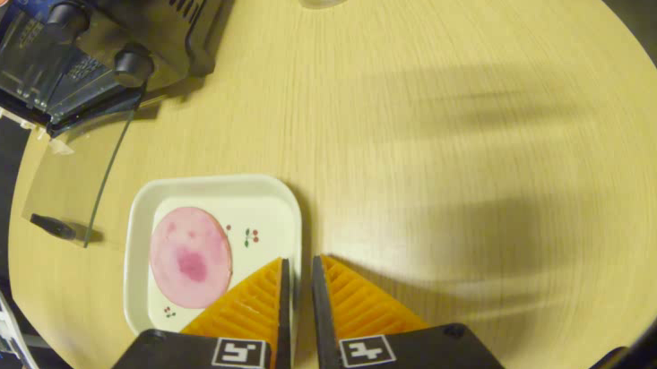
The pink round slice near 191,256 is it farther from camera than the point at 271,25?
nope
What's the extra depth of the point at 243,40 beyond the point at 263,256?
7.3 cm
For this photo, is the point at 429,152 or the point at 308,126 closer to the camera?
the point at 429,152
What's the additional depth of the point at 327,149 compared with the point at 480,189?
3.7 cm
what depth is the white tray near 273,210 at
17.3 cm
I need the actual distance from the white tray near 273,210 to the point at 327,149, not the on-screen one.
5.4 cm
